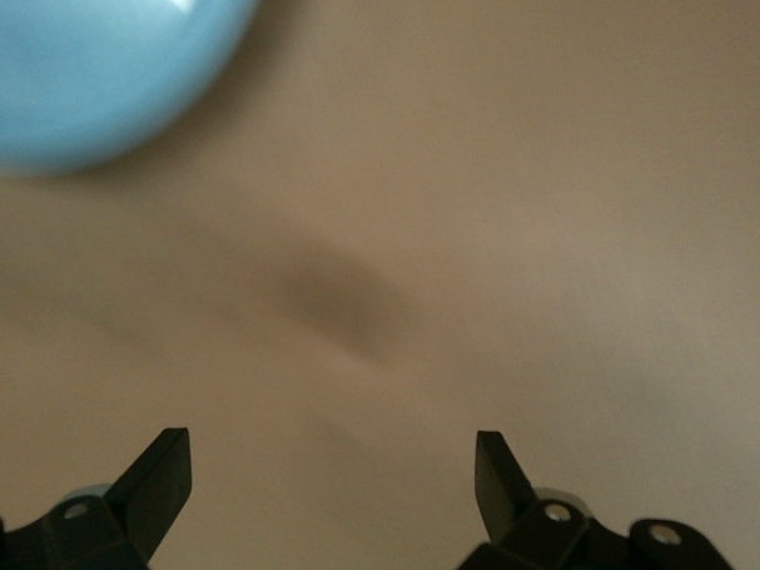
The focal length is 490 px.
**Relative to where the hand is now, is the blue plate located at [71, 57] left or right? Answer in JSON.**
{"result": "left"}

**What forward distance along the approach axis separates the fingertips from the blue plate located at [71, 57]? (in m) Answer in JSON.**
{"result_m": 0.032}

